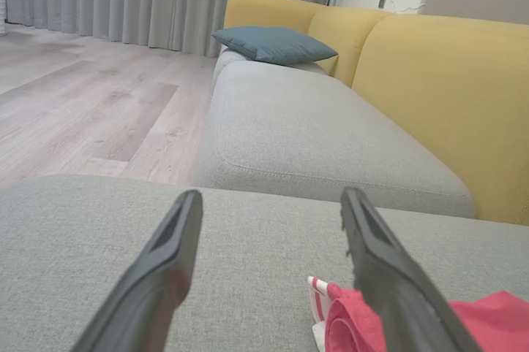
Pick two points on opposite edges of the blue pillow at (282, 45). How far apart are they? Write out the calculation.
Real span ≈ 56.0 cm
Edges: (222, 43), (332, 48)
Span in the image = √((332 − 222)² + (48 − 43)²) = 110 px
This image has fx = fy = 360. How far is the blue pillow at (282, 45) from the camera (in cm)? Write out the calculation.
Distance = focal length × real span ÷ span in the image = 360 × 56.0 ÷ 110 = 183.3 cm
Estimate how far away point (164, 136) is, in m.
1.552
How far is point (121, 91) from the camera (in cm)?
203.5
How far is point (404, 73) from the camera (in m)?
1.189
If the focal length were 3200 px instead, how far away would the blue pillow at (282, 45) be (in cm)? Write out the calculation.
Distance = focal length × real span ÷ span in the image = 3200 × 56.0 ÷ 110 = 1629.1 cm
